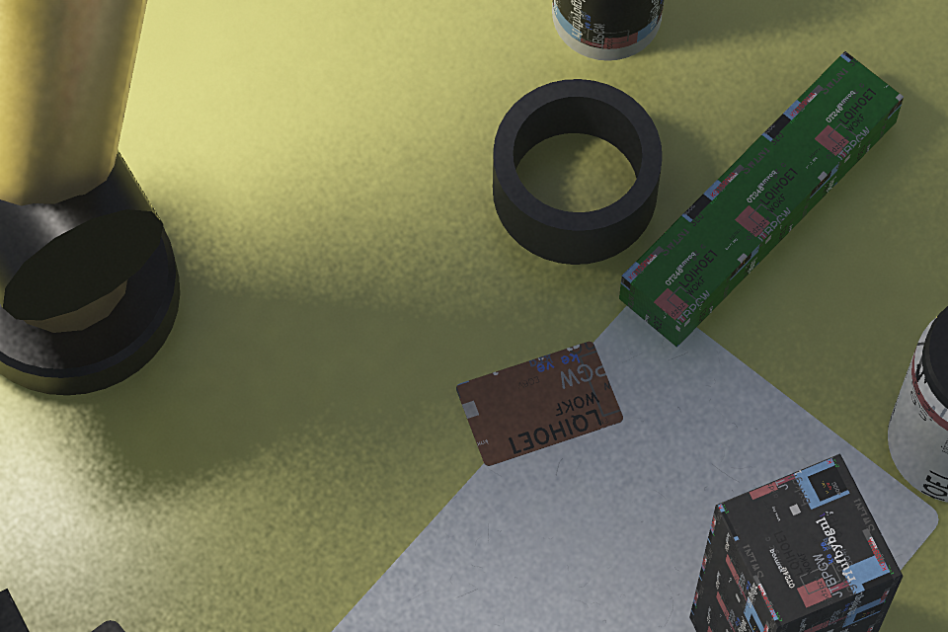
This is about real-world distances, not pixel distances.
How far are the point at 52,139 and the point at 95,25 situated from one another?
10.0cm

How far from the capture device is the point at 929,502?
1.660 meters

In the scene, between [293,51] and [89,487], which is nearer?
[89,487]

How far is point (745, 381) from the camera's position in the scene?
1.688 meters

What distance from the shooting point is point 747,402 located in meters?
1.683

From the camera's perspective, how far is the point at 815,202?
1727mm

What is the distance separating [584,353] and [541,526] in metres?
0.111

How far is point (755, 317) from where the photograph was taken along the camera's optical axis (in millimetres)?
1705

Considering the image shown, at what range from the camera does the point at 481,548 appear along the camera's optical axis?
164.7 centimetres

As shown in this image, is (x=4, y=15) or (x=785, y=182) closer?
(x=4, y=15)

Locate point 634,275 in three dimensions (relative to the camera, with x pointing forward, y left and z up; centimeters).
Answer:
(167.6, -9.3, 2.4)

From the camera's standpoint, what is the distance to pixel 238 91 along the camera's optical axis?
5.788 feet

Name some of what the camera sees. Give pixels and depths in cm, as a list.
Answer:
- card (539,403): 168.2 cm

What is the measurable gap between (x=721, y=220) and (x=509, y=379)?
15.5 centimetres

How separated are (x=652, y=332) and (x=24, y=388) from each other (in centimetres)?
37.0

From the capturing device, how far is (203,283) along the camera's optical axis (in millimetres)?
1713

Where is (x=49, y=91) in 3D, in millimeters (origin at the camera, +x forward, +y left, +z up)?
(1431, 211, 112)

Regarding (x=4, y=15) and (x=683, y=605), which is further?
(x=683, y=605)
